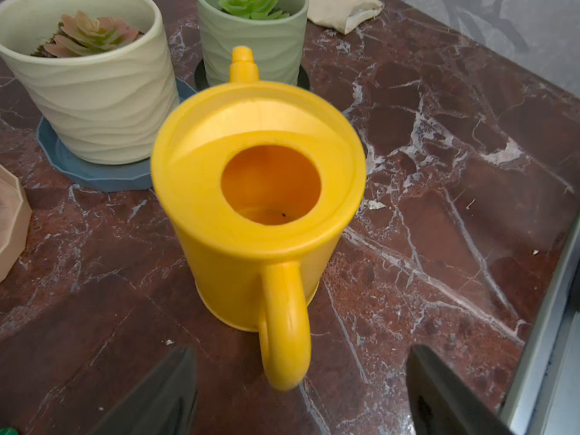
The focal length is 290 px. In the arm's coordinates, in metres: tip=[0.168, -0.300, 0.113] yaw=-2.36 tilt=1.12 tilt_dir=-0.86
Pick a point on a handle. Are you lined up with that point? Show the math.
Handle: pixel (285, 317)
Where the gripper would land if lowered vertically: (295, 366)
Offset right in the image ≈ -0.005 m
Offset up in the image ≈ 0.013 m
Image right, in the arm's axes = (cos(yaw), sin(yaw)) = (cos(-2.36), sin(-2.36)) = (-0.710, -0.704)
Image up, in the arm's axes = (-sin(yaw), cos(yaw)) = (0.704, -0.710)
Move = offset right × image right + offset up × image up = -0.005 × (-0.710, -0.704) + 0.013 × (0.704, -0.710) = (0.013, -0.006) m
Goal = tip + move = (0.168, -0.300) + (0.013, -0.006) = (0.181, -0.306) m
Length of the move = √(0.013² + (-0.006)²) = 0.014 m
Lined up (within 0.02 m)? 0.014 < 0.02, so yes
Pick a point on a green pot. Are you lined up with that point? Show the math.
Green pot: pixel (273, 39)
Where the gripper would land if lowered vertically: (295, 366)
Offset right in the image ≈ -0.020 m
Offset up in the image ≈ 0.235 m
Image right, in the arm's axes = (cos(yaw), sin(yaw)) = (cos(-2.36), sin(-2.36)) = (-0.710, -0.704)
Image up, in the arm's axes = (-sin(yaw), cos(yaw)) = (0.704, -0.710)
Move = offset right × image right + offset up × image up = -0.020 × (-0.710, -0.704) + 0.235 × (0.704, -0.710) = (0.180, -0.153) m
Goal = tip + move = (0.168, -0.300) + (0.180, -0.153) = (0.348, -0.453) m
Length of the move = √(0.180² + (-0.153)²) = 0.236 m
Lined up (within 0.02 m)? 0.236 ≥ 0.02, so no
